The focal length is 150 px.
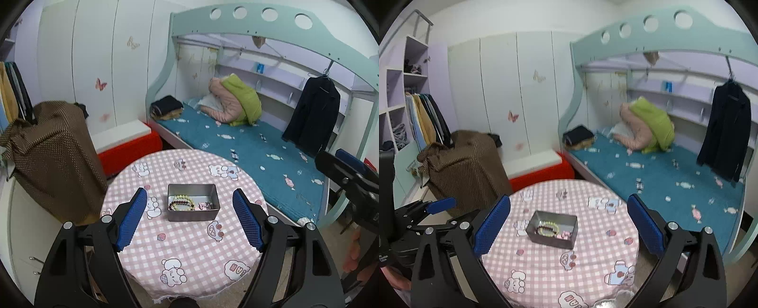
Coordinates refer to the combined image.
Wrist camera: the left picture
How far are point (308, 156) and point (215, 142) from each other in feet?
3.548

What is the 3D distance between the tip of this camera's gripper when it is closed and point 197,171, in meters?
0.444

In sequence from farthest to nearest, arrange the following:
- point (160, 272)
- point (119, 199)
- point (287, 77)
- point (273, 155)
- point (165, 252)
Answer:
point (287, 77) > point (273, 155) > point (119, 199) > point (165, 252) > point (160, 272)

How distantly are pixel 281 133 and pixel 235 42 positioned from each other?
4.218 feet

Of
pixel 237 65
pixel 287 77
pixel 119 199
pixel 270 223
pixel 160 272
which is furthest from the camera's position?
pixel 237 65

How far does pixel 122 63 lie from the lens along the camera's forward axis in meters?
1.108

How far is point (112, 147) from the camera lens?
119.9 centimetres

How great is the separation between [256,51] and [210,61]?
70.0cm

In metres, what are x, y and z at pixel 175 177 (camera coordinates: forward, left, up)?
(0.533, 0.051, -0.094)

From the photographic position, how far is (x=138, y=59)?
1185 millimetres

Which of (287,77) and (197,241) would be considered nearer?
(197,241)

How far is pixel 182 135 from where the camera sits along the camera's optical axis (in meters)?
1.300

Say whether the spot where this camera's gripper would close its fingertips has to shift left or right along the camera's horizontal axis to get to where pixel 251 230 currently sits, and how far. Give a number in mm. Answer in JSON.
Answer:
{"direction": "right", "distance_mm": 40}

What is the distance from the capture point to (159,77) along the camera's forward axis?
4.783ft

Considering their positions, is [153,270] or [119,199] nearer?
[153,270]

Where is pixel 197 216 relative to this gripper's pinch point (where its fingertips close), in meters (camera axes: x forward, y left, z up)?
(0.247, -0.023, -0.143)

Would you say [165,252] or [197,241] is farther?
[197,241]

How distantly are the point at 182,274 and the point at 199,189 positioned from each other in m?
0.265

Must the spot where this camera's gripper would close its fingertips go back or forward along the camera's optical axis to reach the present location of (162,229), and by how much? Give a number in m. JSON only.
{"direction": "forward", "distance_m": 0.238}

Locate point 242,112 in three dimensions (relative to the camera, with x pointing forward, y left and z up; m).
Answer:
(1.458, -0.567, 0.432)

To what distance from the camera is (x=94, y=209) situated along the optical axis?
76.3 cm

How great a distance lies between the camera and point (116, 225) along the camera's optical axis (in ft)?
0.239

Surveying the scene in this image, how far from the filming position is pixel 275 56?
1.272 m

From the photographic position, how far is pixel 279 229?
0.064 meters

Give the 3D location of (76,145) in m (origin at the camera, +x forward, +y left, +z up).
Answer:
(0.561, 0.565, 0.038)

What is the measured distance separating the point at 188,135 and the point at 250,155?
0.577 meters

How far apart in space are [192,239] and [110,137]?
124.7 cm
